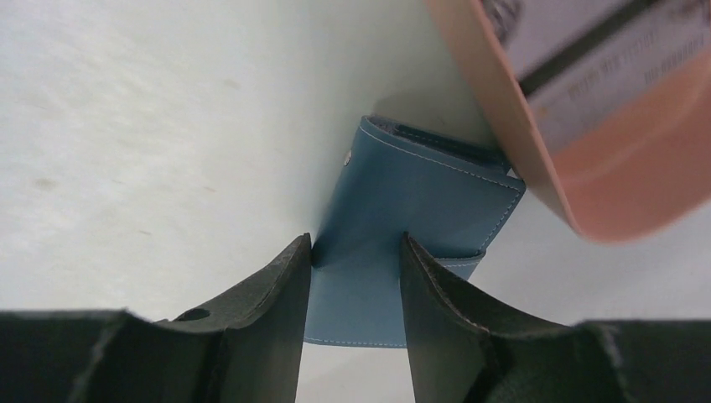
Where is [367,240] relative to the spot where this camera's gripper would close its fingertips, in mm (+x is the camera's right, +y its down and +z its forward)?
(5, -2, -8)

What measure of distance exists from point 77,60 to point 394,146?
102 millimetres

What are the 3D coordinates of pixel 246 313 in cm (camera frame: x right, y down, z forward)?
(-2.3, 2.3, 7.4)

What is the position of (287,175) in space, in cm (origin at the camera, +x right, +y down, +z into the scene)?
(-2.9, -1.0, 14.5)

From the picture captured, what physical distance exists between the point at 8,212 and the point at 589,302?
1.025 ft

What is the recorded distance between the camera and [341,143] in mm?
142

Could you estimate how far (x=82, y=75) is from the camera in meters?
0.111

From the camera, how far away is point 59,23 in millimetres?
103

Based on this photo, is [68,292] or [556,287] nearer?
[68,292]

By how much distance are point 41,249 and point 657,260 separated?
33.5cm

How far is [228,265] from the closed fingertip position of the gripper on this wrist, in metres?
0.060

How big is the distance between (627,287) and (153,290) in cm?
28.9

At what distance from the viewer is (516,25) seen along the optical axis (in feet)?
0.397

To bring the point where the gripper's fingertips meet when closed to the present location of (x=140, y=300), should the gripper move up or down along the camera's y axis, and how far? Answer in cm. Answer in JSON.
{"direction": "down", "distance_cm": 2.8}

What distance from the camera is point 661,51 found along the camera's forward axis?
14.1cm

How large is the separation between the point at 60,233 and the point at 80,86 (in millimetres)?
61

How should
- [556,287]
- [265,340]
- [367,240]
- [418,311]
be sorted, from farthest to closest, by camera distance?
[556,287] > [367,240] > [418,311] > [265,340]

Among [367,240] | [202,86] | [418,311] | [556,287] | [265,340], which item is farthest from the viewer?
[556,287]

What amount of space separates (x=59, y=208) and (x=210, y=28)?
88 mm

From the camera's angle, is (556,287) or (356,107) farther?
(556,287)

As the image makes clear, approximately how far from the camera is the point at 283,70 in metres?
0.123

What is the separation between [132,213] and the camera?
13.9 centimetres

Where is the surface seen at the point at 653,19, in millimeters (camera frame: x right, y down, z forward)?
(109, -67, 132)

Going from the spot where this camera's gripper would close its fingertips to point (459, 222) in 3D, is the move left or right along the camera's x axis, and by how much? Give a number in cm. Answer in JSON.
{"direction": "right", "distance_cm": 4.2}

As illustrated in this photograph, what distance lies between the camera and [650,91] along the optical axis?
0.152m

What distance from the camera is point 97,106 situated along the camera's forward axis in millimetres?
117

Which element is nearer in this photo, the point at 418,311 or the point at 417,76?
the point at 418,311
